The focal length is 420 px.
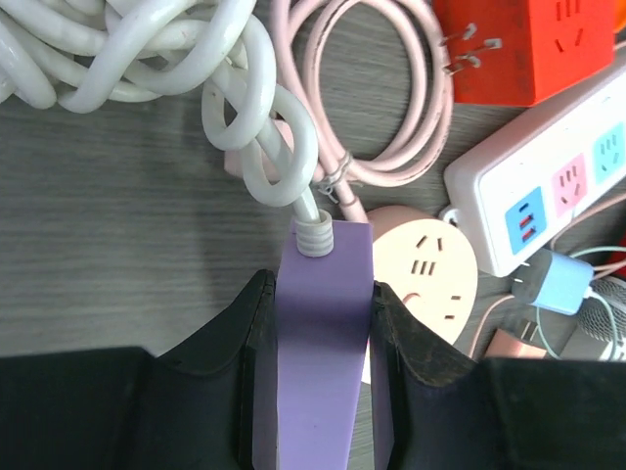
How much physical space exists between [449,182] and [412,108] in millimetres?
51

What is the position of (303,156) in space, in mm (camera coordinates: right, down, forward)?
(-2, -21, 114)

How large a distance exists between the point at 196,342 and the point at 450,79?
20.0cm

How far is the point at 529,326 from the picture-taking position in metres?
0.322

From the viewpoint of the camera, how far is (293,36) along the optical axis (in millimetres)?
186

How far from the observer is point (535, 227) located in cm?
25.8

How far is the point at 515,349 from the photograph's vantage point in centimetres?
30.1

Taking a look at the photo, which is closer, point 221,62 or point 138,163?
point 221,62

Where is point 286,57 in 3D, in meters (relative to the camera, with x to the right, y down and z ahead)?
(-0.011, -0.072, 0.171)

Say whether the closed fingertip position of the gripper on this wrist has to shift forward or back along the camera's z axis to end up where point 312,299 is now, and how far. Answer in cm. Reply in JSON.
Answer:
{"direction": "back", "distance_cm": 3.2}

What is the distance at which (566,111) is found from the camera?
24.2 centimetres

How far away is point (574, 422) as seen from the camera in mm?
30

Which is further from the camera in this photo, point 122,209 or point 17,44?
point 122,209

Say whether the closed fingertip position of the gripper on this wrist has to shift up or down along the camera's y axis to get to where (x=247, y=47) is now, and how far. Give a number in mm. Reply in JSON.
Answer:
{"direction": "up", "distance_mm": 67}

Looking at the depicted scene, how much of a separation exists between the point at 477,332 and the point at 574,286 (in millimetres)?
77

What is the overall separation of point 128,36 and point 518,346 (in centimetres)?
30.6

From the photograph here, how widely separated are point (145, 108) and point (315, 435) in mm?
141

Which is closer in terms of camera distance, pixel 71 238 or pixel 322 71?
pixel 71 238

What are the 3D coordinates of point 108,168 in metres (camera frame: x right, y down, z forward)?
(-0.083, -0.027, 0.176)

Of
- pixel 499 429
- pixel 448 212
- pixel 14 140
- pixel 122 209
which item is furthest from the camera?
pixel 448 212

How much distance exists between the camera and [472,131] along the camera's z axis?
25.3cm

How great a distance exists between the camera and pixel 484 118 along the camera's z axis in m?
0.254

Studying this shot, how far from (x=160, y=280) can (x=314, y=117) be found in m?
0.102

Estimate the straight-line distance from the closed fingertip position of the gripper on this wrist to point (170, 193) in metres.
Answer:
0.087

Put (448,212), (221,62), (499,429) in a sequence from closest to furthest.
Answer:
(499,429) → (221,62) → (448,212)

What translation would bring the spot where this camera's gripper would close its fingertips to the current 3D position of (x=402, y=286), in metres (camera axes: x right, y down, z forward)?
(0.043, 0.009, 0.076)

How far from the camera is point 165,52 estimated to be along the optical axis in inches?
4.51
